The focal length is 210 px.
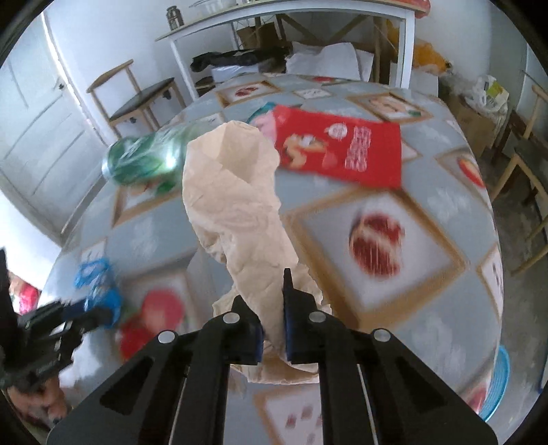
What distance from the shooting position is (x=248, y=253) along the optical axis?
91mm

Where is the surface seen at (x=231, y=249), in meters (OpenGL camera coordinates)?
(-0.018, -0.010, -0.093)

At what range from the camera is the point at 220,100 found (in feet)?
1.275

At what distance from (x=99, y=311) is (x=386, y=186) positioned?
291 millimetres

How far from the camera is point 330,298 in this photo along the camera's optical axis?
0.142 m

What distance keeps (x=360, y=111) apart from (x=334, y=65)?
1014 millimetres

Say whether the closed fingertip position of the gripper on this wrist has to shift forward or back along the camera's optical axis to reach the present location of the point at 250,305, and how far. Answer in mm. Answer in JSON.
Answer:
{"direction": "back", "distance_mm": 50}

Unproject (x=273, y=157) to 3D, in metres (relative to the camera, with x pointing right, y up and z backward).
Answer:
(0.001, 0.049, -0.143)

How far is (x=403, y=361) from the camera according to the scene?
0.158ft

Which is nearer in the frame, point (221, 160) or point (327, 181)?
point (221, 160)

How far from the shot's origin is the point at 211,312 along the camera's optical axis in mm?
150

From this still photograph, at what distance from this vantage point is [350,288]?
0.144 m

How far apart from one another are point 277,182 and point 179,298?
5.78 inches

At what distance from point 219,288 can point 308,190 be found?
4.81 inches

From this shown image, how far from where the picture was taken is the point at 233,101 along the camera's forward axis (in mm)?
371

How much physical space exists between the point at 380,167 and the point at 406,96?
30.6 cm

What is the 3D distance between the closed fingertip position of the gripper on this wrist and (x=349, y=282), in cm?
6.0

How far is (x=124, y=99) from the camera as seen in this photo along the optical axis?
3.379 ft

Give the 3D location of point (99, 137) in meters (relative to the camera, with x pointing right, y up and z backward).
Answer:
(-1.381, 0.716, -1.165)

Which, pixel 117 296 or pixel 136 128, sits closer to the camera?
pixel 117 296

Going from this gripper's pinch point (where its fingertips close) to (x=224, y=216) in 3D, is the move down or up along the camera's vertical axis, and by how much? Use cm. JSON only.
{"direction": "up", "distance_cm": 4.1}

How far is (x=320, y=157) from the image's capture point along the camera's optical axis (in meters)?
0.224

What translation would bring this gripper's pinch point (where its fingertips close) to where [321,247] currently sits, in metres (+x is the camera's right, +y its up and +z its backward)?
(0.039, 0.019, -0.037)

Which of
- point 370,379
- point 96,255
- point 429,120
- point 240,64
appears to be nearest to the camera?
point 370,379

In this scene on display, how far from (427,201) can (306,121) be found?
19.3cm

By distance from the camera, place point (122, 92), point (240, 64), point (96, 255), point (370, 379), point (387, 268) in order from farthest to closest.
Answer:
point (122, 92), point (240, 64), point (96, 255), point (387, 268), point (370, 379)

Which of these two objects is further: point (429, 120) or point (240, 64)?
point (240, 64)
